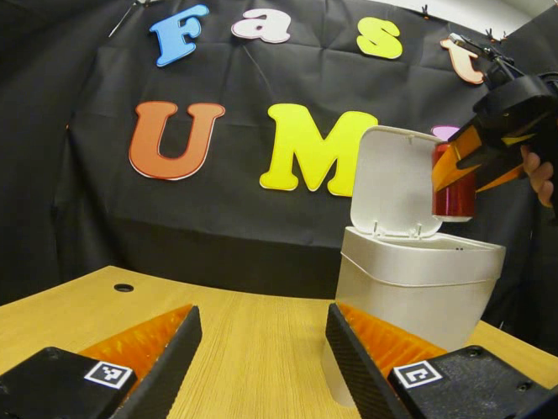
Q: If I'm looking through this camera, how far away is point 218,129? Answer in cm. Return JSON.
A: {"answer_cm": 75.0}
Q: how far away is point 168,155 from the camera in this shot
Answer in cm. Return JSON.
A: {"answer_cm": 73.2}
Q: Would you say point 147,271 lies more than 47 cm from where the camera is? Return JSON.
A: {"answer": true}
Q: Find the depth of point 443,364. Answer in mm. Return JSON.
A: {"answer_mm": 69}
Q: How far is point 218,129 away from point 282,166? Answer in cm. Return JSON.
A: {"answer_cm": 23.1}
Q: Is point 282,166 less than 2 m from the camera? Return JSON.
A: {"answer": true}
